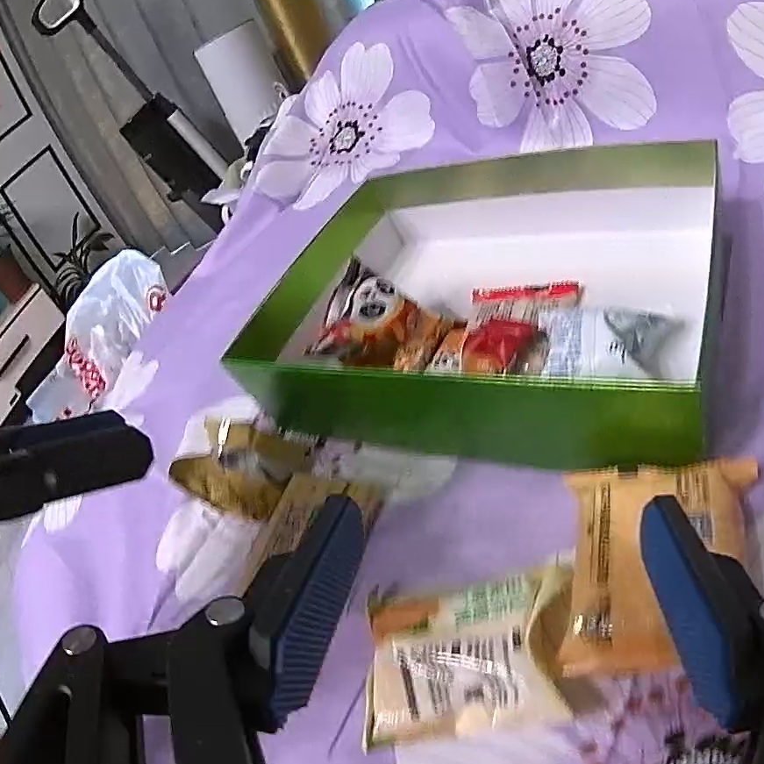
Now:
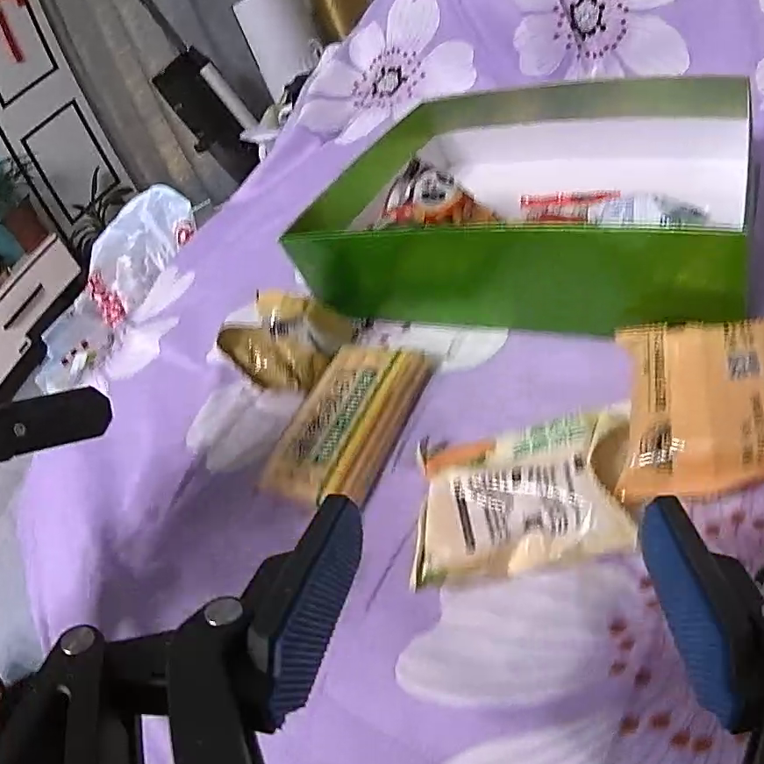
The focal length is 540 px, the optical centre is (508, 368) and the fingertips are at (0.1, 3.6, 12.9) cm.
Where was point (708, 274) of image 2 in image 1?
[662, 413]
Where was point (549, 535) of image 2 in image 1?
[490, 706]
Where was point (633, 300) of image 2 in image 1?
[585, 435]
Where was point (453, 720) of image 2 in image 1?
out of view
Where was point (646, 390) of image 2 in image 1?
[588, 558]
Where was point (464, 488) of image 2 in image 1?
[407, 657]
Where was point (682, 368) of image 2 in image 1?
[629, 530]
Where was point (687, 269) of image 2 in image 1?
[640, 408]
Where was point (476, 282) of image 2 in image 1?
[422, 415]
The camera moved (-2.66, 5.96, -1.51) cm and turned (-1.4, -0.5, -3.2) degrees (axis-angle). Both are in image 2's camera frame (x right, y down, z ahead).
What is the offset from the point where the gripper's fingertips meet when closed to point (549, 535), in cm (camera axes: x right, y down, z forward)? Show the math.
Same point in image 1: (490, 706)
Lens distortion: too large to triangulate
Depth ≈ 18.8 cm
Right of the camera ≈ 1.5 cm
Down from the camera ≈ 6.1 cm
Offset = (right, down, depth) − fingertips = (1.5, 6.1, 18.8) − (0.1, 3.6, 12.9) = (1.4, 2.5, 5.9) cm
Between the fingers? no
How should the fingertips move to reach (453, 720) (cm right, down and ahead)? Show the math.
Same point in image 1: out of view, so can't triangulate
Depth ≈ 15.8 cm
Right of the camera ≈ -1.9 cm
Down from the camera ≈ 12.3 cm
Offset = (right, down, depth) − fingertips = (-1.9, 12.3, 15.8) − (0.1, 3.6, 12.9) = (-2.0, 8.7, 2.9) cm
Between the fingers? no
